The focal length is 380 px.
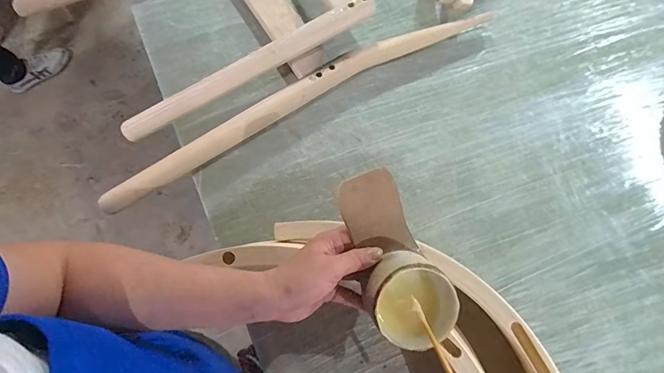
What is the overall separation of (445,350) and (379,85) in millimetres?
407

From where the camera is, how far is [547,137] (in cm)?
61.5

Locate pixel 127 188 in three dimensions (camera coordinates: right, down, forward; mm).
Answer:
(-276, 3, 497)

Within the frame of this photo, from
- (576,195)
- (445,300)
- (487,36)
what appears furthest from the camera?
(487,36)

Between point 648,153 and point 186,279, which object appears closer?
point 186,279

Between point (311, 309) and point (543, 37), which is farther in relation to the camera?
point (543, 37)

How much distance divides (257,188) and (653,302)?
1.857ft

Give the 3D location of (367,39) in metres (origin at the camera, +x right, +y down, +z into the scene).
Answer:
(0.062, -0.258, 0.656)

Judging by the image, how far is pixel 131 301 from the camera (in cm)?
33.1

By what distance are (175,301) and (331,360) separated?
0.763 feet

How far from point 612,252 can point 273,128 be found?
52.2cm

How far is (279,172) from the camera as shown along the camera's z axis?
1.852 feet

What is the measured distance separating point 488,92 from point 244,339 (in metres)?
1.058

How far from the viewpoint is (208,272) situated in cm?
35.3

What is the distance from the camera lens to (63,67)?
1.415 meters

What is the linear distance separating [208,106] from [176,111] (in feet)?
0.159

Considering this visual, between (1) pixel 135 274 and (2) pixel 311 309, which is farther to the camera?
(2) pixel 311 309

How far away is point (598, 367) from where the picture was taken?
508mm

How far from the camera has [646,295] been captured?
21.41 inches

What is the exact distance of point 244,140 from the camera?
57.4 centimetres

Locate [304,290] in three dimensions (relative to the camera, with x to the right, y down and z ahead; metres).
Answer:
(-0.026, 0.095, 0.349)

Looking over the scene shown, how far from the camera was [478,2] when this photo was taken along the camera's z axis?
69.1cm

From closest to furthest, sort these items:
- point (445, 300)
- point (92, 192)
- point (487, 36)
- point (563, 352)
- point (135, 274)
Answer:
point (135, 274) → point (445, 300) → point (563, 352) → point (487, 36) → point (92, 192)
